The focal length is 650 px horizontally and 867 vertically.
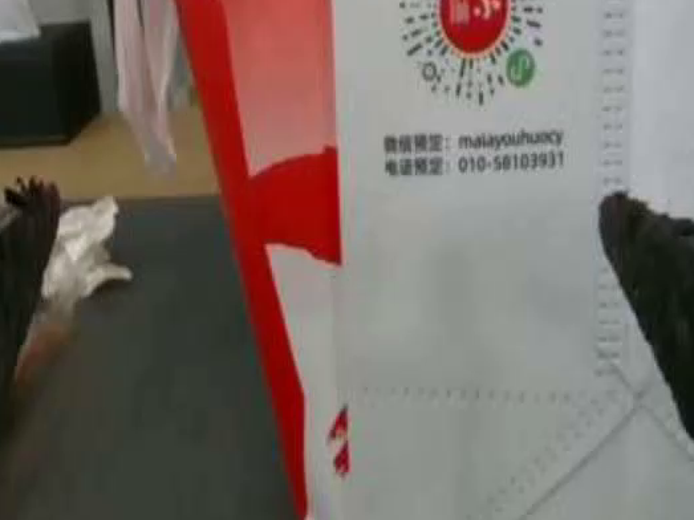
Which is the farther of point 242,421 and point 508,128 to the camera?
point 242,421

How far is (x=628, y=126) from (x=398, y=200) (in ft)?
0.24

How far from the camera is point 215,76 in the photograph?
0.25m

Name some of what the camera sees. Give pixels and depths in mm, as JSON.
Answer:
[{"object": "takeout bag", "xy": [486, 288], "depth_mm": 226}, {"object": "round red logo", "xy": [475, 9], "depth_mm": 207}]

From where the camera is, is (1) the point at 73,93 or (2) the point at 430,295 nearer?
(2) the point at 430,295

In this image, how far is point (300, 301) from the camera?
24.5 centimetres

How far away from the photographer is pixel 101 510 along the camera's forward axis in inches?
13.55

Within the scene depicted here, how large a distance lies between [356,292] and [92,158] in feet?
1.94

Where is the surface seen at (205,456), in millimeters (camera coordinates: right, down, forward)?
(-82, 85, 370)

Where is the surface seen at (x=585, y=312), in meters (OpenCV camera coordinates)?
(0.079, 0.013, 0.226)

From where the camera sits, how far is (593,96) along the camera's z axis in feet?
0.69

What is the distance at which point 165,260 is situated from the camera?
0.55 meters

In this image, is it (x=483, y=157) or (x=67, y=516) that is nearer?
(x=483, y=157)

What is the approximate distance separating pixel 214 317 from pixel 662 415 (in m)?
0.33

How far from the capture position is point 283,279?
0.25 meters

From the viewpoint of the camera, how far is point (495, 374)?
0.763 feet

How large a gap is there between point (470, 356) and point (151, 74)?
0.17 m

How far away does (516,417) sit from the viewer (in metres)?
0.23
